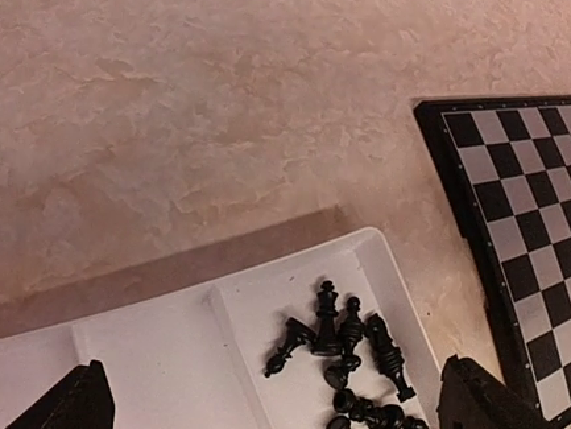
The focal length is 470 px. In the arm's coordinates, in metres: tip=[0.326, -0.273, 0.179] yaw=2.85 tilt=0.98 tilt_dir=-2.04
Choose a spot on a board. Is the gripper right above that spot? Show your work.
Board: pixel (566, 271)
Spot straight below the gripper: (198, 394)
Gap right in the image ≈ 0.286 m
Gap up in the image ≈ 0.071 m
Image right, in the arm's axes = (cos(yaw), sin(yaw)) = (cos(2.85), sin(2.85)) = (-0.958, 0.287)
Image up, in the arm's axes = (-sin(yaw), cos(yaw)) = (-0.287, -0.958)
Move = gap right × image right + gap up × image up = 0.286 × (-0.958, 0.287) + 0.071 × (-0.287, -0.958) = (-0.294, 0.014) m
Goal = tip + move = (0.326, -0.273) + (-0.294, 0.014) = (0.032, -0.259) m
Distance to move = √((-0.294)² + 0.014²) = 0.294 m
Lined up (within 0.02 m)? 0.294 ≥ 0.02, so no
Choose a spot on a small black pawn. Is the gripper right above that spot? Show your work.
Small black pawn: pixel (388, 354)
Spot straight below the gripper: (198, 394)
Gap right in the image ≈ 0.112 m
Gap up in the image ≈ 0.021 m
Image right, in the arm's axes = (cos(yaw), sin(yaw)) = (cos(2.85), sin(2.85)) = (-0.958, 0.287)
Image up, in the arm's axes = (-sin(yaw), cos(yaw)) = (-0.287, -0.958)
Move = gap right × image right + gap up × image up = 0.112 × (-0.958, 0.287) + 0.021 × (-0.287, -0.958) = (-0.113, 0.012) m
Goal = tip + move = (0.326, -0.273) + (-0.113, 0.012) = (0.213, -0.261) m
Distance to move = √((-0.113)² + 0.012²) = 0.114 m
Lined up (within 0.02 m)? 0.114 ≥ 0.02, so no
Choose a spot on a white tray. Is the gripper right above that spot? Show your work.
White tray: pixel (182, 354)
Spot straight below the gripper: (198, 394)
Gap right in the image ≈ -0.010 m
Gap up in the image ≈ 0.023 m
Image right, in the arm's axes = (cos(yaw), sin(yaw)) = (cos(2.85), sin(2.85)) = (-0.958, 0.287)
Image up, in the arm's axes = (-sin(yaw), cos(yaw)) = (-0.287, -0.958)
Move = gap right × image right + gap up × image up = -0.010 × (-0.958, 0.287) + 0.023 × (-0.287, -0.958) = (0.003, -0.025) m
Goal = tip + move = (0.326, -0.273) + (0.003, -0.025) = (0.329, -0.298) m
Distance to move = √(0.003² + (-0.025)²) = 0.025 m
Lined up (within 0.02 m)? 0.025 ≥ 0.02, so no
